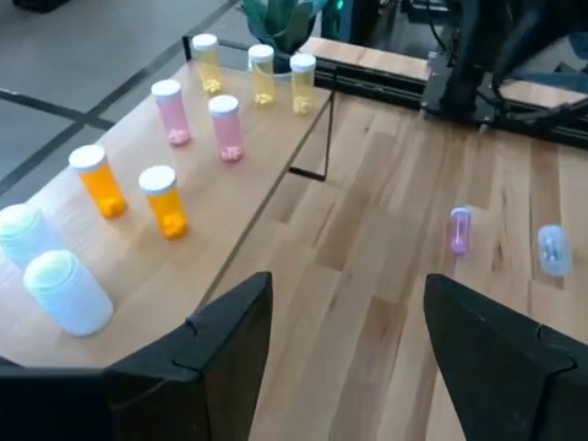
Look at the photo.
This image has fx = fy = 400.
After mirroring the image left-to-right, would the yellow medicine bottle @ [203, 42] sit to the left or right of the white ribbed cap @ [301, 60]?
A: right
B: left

A

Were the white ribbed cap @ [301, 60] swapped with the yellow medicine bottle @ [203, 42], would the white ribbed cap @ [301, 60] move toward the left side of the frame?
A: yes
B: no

A

